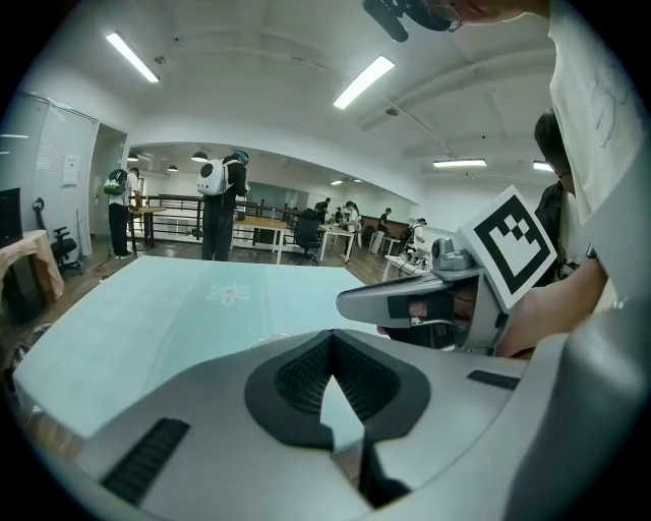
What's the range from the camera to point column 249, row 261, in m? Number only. 2.50
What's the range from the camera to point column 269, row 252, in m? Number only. 3.10
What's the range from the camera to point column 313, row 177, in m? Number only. 4.93
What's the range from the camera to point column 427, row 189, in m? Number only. 4.13
